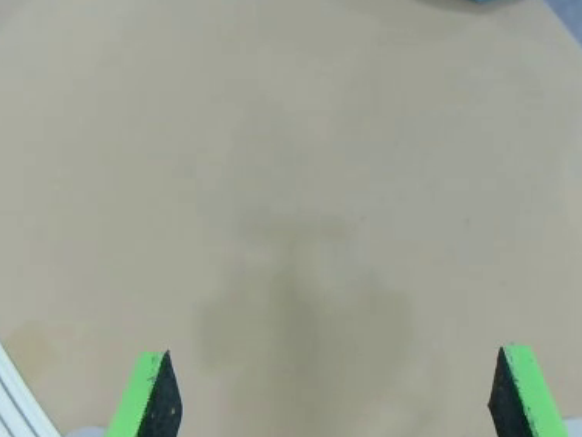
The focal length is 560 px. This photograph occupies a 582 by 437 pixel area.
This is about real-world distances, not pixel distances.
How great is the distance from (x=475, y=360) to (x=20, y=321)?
1.283 feet

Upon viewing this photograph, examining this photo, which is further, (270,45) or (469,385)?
(270,45)

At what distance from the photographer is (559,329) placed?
0.448m

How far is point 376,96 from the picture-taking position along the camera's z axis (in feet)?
1.543

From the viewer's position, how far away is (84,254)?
455 mm

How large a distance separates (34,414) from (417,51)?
55.8 centimetres

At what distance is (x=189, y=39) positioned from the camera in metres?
0.476

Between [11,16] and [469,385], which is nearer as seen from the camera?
[469,385]

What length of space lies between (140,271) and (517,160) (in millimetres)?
337

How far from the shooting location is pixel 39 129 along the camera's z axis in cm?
46.7

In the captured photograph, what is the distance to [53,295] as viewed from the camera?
451mm

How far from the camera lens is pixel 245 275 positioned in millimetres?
453

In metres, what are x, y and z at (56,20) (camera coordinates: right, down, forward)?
(-0.224, -0.183, 0.479)

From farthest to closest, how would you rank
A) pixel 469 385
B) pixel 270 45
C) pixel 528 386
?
pixel 270 45
pixel 469 385
pixel 528 386

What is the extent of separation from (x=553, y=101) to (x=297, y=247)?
269 millimetres

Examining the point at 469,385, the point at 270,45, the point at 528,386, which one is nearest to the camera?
the point at 528,386

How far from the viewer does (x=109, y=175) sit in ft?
1.517

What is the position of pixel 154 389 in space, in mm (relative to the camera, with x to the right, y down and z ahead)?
(-31, 38, 120)

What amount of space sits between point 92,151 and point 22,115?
8.1cm

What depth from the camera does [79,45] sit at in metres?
0.475

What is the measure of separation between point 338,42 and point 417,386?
30.1 cm

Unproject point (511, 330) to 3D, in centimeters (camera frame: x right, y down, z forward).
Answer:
(18.6, 9.7, 44.8)

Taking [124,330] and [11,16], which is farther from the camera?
[11,16]
